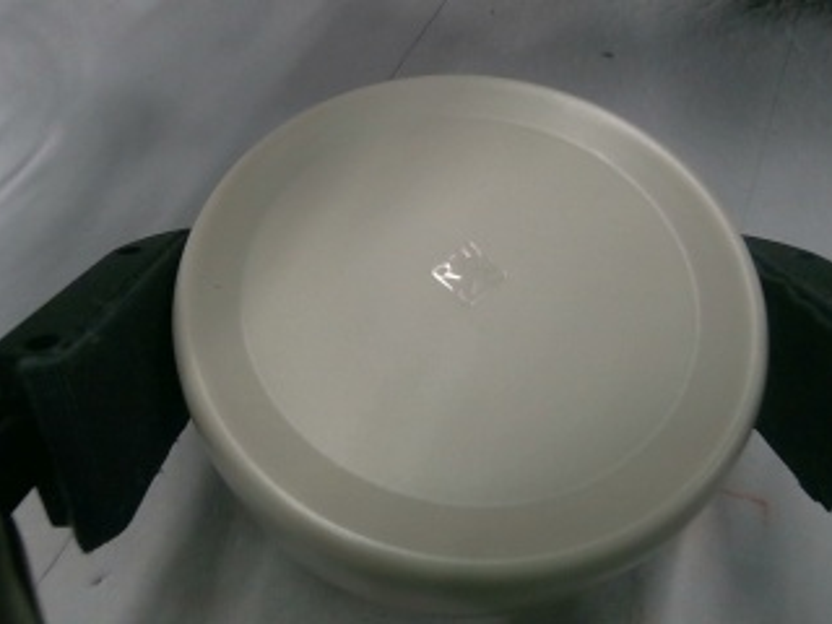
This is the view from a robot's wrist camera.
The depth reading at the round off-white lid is 7.6cm.
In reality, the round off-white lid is 7.7cm wide.
